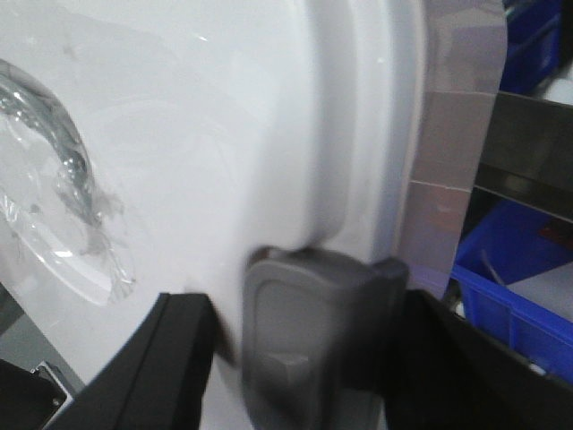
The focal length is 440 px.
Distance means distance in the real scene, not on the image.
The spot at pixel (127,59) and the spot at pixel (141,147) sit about 0.8 in from each other.
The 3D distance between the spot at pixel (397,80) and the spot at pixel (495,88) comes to 1.9 in.
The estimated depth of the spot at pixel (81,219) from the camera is 5.8 in.
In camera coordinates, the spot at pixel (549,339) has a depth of 23.7 in.
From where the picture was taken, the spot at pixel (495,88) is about 4.2 in away.
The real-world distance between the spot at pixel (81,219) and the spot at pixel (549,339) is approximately 25.3 in.
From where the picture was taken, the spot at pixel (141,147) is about 4.3 in away.
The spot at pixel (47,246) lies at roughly 6.9 in from the camera.
